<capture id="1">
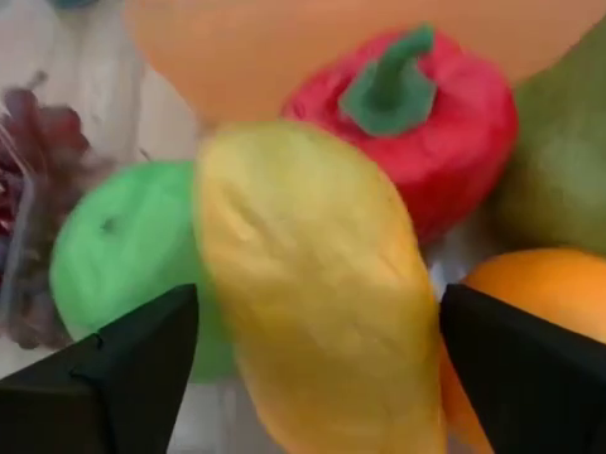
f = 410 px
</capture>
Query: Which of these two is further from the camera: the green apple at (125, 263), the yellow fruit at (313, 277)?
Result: the green apple
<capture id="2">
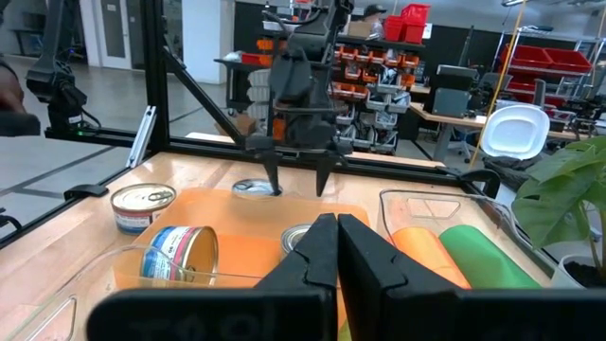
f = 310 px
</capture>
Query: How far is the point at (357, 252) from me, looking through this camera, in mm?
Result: roughly 75mm
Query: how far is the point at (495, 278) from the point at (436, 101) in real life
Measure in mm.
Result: roughly 1954mm
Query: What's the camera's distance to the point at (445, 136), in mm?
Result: roughly 2322mm
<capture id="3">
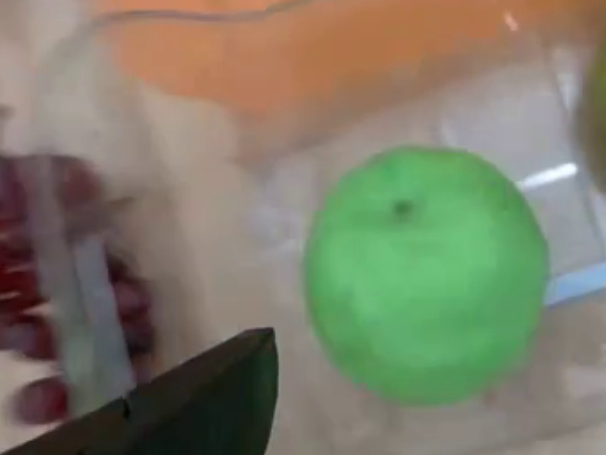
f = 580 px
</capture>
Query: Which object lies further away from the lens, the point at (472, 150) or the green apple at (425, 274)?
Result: the point at (472, 150)
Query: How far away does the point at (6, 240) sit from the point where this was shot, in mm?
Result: roughly 254mm
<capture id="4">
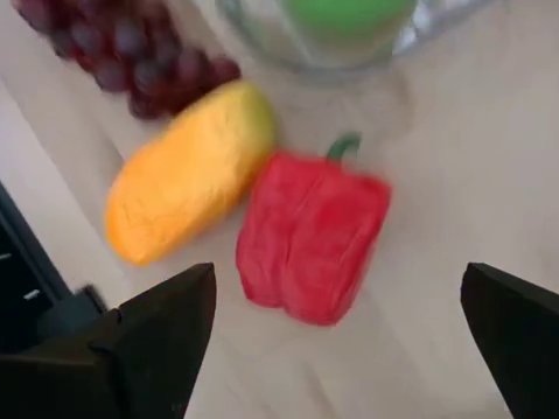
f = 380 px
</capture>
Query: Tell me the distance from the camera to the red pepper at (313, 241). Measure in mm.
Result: roughly 179mm
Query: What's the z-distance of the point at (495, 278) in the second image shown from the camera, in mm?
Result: roughly 331mm
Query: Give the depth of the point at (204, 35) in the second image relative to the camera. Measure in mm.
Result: roughly 3649mm
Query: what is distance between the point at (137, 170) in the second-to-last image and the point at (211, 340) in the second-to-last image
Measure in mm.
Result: roughly 82mm
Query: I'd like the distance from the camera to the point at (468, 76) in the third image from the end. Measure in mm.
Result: roughly 2074mm
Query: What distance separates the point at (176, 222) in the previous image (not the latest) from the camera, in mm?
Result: roughly 268mm
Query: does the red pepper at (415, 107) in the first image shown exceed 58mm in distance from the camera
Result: yes
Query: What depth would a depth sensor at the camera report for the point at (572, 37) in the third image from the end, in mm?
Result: roughly 3552mm
